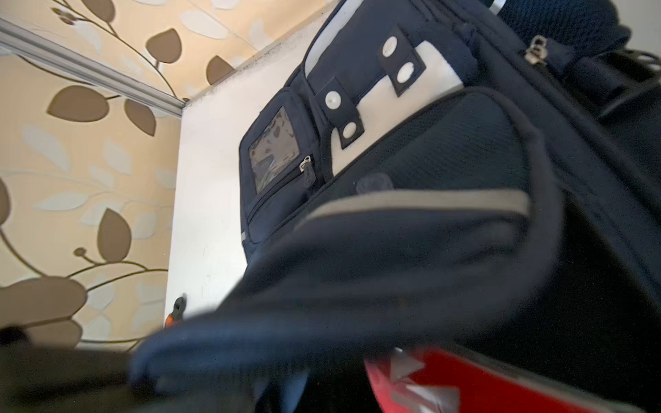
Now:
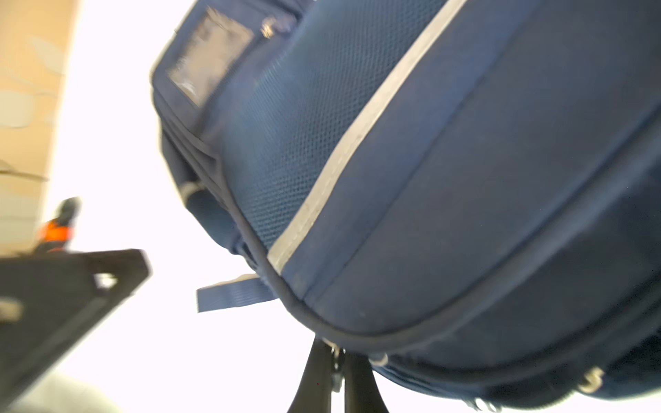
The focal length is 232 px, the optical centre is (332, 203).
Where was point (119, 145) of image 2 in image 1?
[199, 257]
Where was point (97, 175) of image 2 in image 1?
[186, 280]
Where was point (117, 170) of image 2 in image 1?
[199, 278]
